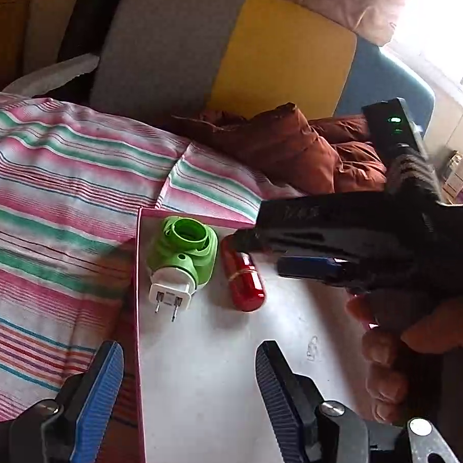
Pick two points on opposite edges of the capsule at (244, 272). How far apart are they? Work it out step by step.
True size: about 2.4 cm
Endpoints: (226, 278), (256, 269)
Size in pixels = sqrt((256 - 226)^2 + (278 - 269)^2) = 31 px
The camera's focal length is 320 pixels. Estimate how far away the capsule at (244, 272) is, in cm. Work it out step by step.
Distance = focal length * true size / size in pixels = 320 * 2.4 / 31 = 24.8 cm
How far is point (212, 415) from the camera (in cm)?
17.7
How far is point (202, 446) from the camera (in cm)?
16.0
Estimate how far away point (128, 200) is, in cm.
30.5
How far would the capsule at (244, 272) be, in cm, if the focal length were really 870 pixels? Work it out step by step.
Distance = focal length * true size / size in pixels = 870 * 2.4 / 31 = 67.4 cm
